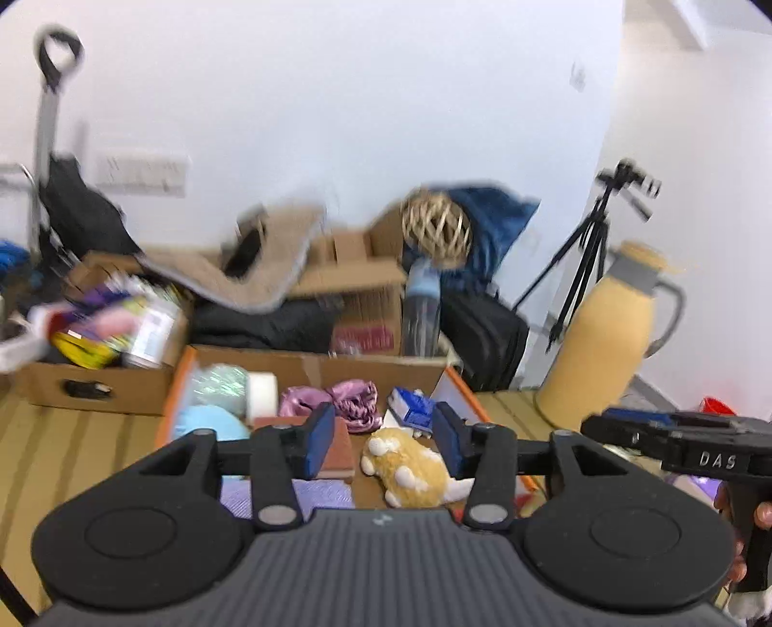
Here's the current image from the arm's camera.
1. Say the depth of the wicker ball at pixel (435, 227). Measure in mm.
The depth is 863mm.
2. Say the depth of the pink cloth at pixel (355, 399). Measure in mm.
The depth is 413mm.
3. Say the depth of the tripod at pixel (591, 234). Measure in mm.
The depth is 921mm.
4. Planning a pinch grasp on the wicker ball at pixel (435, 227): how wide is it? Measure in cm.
I'd say 21.4cm.
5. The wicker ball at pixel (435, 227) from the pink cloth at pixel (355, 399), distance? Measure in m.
It comes to 0.578m.
